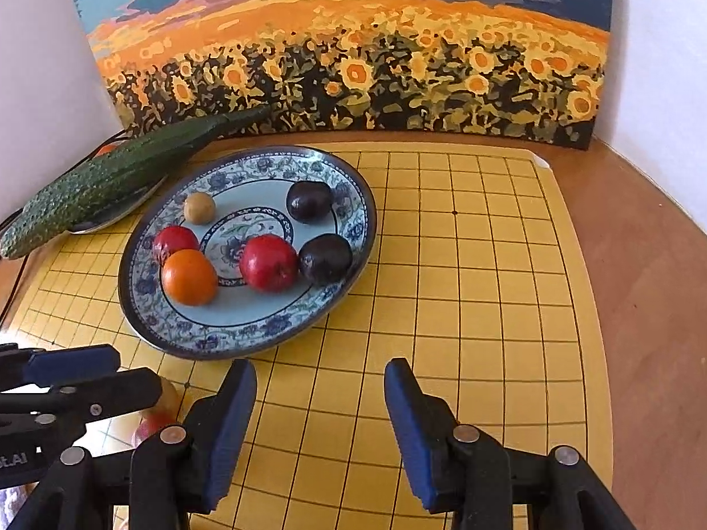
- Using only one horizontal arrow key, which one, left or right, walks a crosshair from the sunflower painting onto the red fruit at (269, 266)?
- Left.
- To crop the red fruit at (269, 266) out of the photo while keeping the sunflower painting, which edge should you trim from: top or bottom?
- Bottom.
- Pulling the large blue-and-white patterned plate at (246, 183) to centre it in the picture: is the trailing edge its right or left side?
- Left.
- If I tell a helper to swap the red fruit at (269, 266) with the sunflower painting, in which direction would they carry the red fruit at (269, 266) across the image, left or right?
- Right.
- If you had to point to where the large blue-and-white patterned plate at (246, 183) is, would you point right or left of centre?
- Left.
